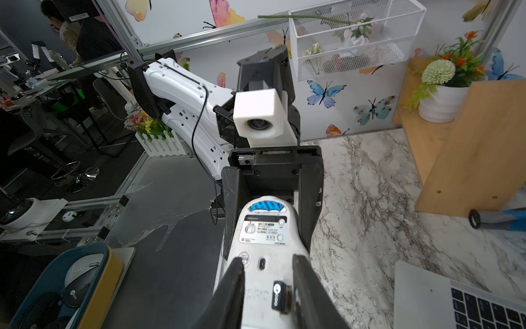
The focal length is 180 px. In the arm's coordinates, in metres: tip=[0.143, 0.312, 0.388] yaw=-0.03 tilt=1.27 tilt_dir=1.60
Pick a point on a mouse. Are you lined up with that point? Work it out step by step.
Mouse: pixel (264, 242)
Where the gripper would land if lowered straight down: (273, 286)
Gap right in the picture: about -0.006 m
Gap up in the picture: about 0.028 m
Picture right, in the arm's axes = (cos(yaw), sin(yaw)) = (cos(-0.03), sin(-0.03)) = (1.000, -0.030)
Picture up, in the arm's axes = (-sin(yaw), cos(yaw)) = (0.030, 1.000)
Move = gap right * picture right + gap up * picture up = -0.006 * (1.000, -0.030) + 0.028 * (0.030, 1.000) = (-0.005, 0.028) m
Goal = tip + move = (0.143, 0.312) + (-0.005, 0.028) = (0.138, 0.340) m
Distance to move = sqrt((-0.005)^2 + 0.028^2) = 0.028 m
Lined up (within 0.02 m)? 0.028 >= 0.02, so no
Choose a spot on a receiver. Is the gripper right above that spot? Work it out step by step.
Receiver: pixel (281, 296)
Where the gripper would land if lowered straight down: (273, 286)
Gap right in the picture: about 0.005 m
Gap up in the picture: about -0.006 m
Picture right, in the arm's axes = (cos(yaw), sin(yaw)) = (cos(-0.03), sin(-0.03)) = (1.000, -0.030)
Picture up, in the arm's axes = (-sin(yaw), cos(yaw)) = (0.030, 1.000)
Move = gap right * picture right + gap up * picture up = 0.005 * (1.000, -0.030) + (-0.006) * (0.030, 1.000) = (0.005, -0.006) m
Goal = tip + move = (0.143, 0.312) + (0.005, -0.006) = (0.148, 0.306) m
Distance to move = sqrt(0.005^2 + (-0.006)^2) = 0.008 m
Lined up (within 0.02 m)? 0.008 < 0.02, so yes
